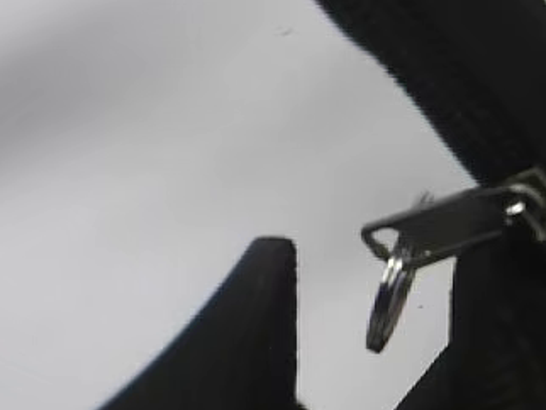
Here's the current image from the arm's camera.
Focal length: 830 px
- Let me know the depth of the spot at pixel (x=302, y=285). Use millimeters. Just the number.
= 345
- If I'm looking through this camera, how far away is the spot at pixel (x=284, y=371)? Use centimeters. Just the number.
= 11.0
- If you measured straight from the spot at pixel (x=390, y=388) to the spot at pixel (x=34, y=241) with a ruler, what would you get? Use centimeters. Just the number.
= 17.2
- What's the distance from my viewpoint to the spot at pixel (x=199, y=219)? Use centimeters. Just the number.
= 36.9
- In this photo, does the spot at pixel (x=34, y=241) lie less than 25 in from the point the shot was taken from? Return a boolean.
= True
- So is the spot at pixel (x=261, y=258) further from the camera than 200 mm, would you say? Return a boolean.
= False
